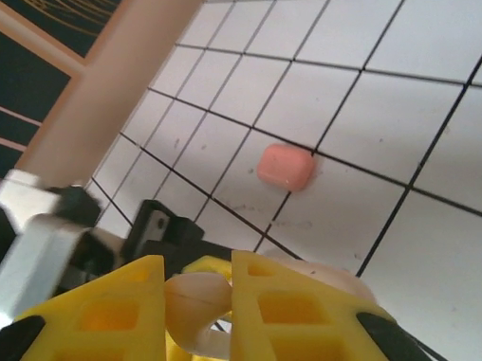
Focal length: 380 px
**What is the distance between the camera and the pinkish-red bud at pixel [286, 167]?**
About 37.7 centimetres.

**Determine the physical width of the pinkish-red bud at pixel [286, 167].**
About 5.9 centimetres.

